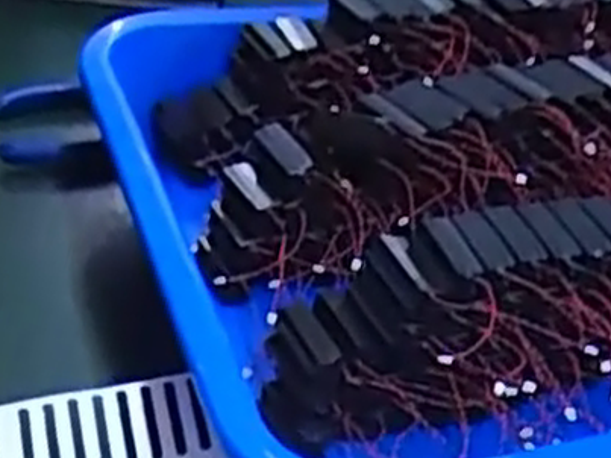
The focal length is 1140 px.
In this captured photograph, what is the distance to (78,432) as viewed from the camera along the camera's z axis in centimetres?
33.1

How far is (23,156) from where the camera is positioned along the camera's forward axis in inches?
18.11

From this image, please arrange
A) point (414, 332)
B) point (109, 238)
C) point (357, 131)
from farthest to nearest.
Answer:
point (109, 238) → point (357, 131) → point (414, 332)

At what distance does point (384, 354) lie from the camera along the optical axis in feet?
1.062

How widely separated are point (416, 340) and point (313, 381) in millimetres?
32

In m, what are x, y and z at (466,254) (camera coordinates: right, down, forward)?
(0.046, 0.007, 0.327)

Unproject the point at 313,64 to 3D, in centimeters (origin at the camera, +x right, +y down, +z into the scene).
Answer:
(0.4, -6.1, 43.7)

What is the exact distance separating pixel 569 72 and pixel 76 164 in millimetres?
191

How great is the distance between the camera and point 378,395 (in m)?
0.329

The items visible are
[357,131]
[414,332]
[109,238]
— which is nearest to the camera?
[414,332]

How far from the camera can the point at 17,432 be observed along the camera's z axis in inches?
13.13

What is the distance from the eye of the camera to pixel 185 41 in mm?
462

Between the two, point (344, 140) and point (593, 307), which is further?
point (344, 140)

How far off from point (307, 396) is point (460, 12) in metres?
0.197

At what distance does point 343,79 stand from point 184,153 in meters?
0.066

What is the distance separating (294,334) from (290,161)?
0.069 meters

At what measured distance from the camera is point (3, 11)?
0.574m

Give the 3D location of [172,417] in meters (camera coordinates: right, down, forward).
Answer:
(-0.039, 0.055, 0.335)

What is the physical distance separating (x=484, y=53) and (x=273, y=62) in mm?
80

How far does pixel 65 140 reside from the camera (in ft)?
1.535

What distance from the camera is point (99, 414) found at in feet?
1.099

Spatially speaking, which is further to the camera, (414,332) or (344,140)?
(344,140)
